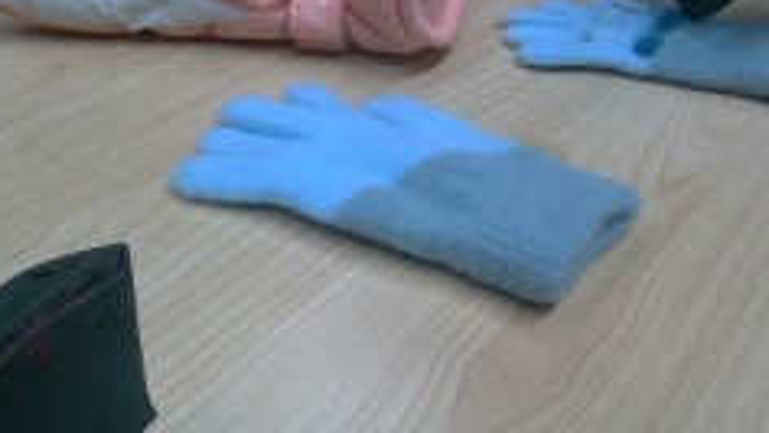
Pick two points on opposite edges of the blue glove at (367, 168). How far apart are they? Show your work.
Actual span ~ 13.3 cm
Endpoints: (221, 124), (614, 243)
Span in the image = sqrt((614 - 221)**2 + (243 - 124)**2) = 411 px
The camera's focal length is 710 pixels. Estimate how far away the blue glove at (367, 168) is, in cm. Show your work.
Distance = focal length * actual span / span in the image = 710 * 13.3 / 411 = 23.0 cm
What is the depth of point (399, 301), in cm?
18.7
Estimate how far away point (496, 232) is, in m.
0.191
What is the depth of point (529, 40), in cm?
31.3
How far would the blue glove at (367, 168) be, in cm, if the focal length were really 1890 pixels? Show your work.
Distance = focal length * actual span / span in the image = 1890 * 13.3 / 411 = 61.2 cm
